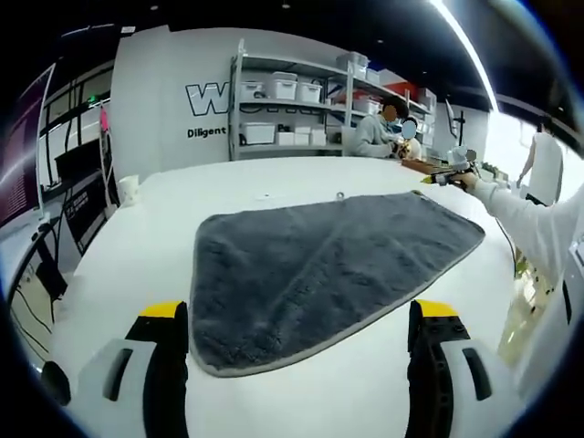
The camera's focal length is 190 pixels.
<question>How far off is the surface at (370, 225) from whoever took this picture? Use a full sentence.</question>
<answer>The distance from the camera to the surface at (370, 225) is 0.38 m.</answer>
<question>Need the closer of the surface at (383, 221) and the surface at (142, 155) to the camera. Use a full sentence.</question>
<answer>Of the surface at (383, 221) and the surface at (142, 155), the lower depth value goes to the surface at (383, 221).</answer>
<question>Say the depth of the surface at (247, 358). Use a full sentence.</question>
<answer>The estimated depth of the surface at (247, 358) from the camera is 0.14 m.</answer>
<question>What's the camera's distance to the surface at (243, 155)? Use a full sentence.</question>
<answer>The range from the camera to the surface at (243, 155) is 2.49 m.</answer>
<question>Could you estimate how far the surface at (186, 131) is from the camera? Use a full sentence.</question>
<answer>The camera is separated from the surface at (186, 131) by 2.04 m.</answer>
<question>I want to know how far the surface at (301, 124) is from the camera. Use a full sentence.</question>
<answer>Relative to the camera, the surface at (301, 124) sits at a depth of 2.77 m.</answer>
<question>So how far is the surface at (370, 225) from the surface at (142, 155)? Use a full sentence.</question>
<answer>As the crow flies, the surface at (370, 225) to the surface at (142, 155) is 2.66 m.</answer>
